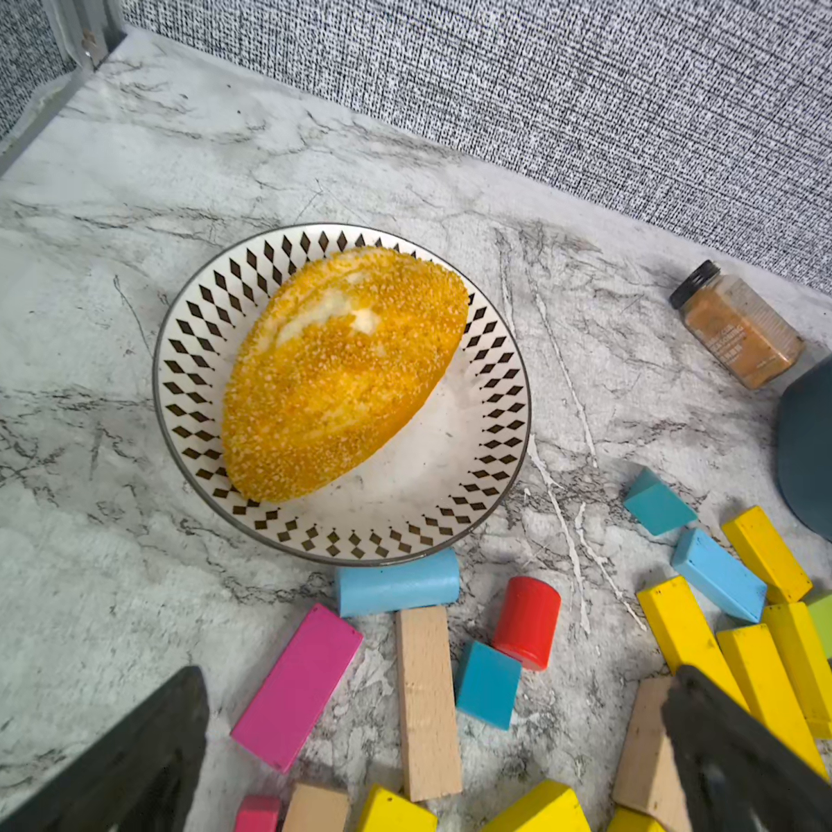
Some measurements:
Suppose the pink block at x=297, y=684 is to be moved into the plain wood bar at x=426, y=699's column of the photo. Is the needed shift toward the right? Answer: yes
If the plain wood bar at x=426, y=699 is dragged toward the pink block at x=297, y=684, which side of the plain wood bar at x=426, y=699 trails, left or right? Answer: right
